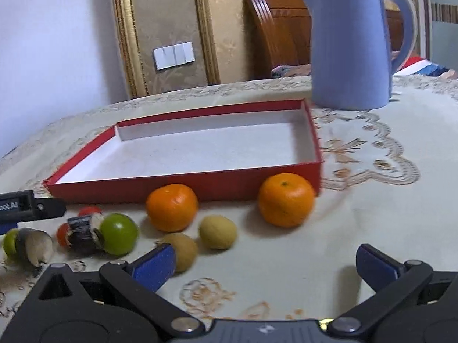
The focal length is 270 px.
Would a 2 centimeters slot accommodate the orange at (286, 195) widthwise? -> no
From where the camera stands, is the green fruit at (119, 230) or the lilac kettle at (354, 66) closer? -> That would be the green fruit.
